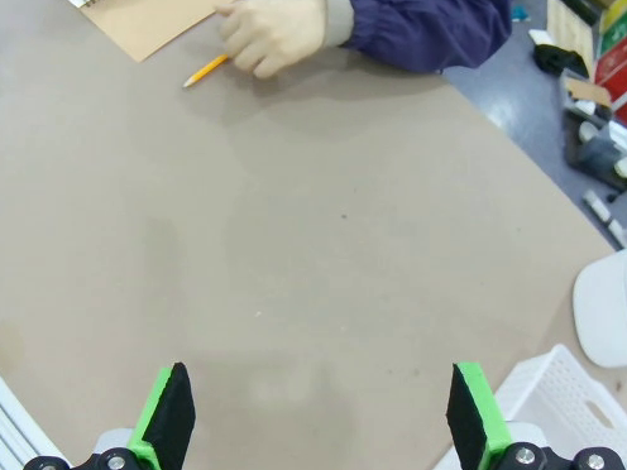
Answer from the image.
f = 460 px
What's the as-the-crow-flies distance from pixel (x=316, y=1) to pixel (x=314, y=201)? Give it in metres.
Answer: 0.212m.
i need the depth for pixel (x=291, y=250)
Give it in metres.
Answer: 0.441m.
What depth does the camera see pixel (x=314, y=201) at? Give it in metres.
Answer: 0.461m.
From the viewpoint of this shot, is pixel (x=312, y=239) under 0.3m away? (yes/no)
Answer: No.
Compute the depth of pixel (x=316, y=1) in camera coordinates. Give it in metres.
Answer: 0.439m.
Tell me how far into the scene pixel (x=389, y=384) sits, measured from the camera. Give it in metres.
Answer: 0.416m.
Work out how far pixel (x=316, y=343) is from the camera's viewpoint. Give it in metres.
Answer: 0.418m.
